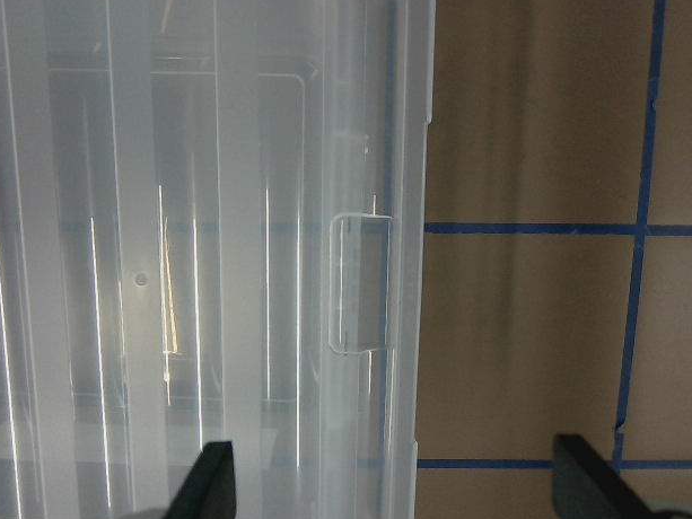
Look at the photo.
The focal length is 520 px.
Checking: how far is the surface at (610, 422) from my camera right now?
51.8 cm
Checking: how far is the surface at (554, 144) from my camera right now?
47.4 cm
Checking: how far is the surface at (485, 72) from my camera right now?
46.6 cm
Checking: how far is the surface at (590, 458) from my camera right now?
12.8 cm
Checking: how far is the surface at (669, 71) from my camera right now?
46.1 cm
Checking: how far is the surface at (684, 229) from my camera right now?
48.4 cm
